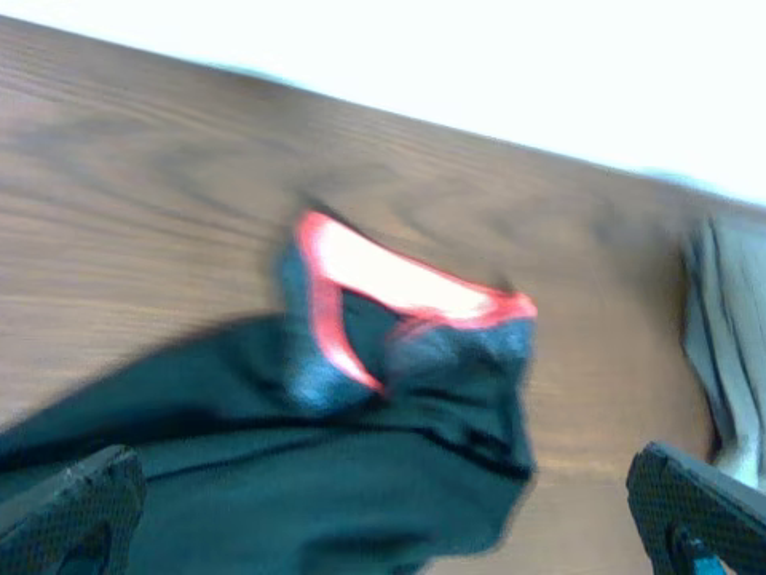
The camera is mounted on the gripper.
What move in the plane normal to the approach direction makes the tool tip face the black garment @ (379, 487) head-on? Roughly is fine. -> left: 1 centimetre / down: 25 centimetres
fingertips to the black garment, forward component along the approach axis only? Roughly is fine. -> 22 centimetres
